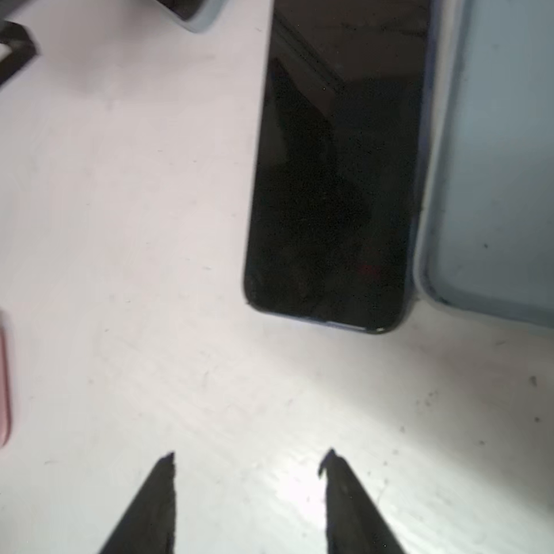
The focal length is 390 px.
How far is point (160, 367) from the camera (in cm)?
20.8
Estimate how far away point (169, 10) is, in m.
0.221
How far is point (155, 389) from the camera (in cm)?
20.8
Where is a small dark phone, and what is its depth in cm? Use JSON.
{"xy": [346, 120], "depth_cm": 15.4}
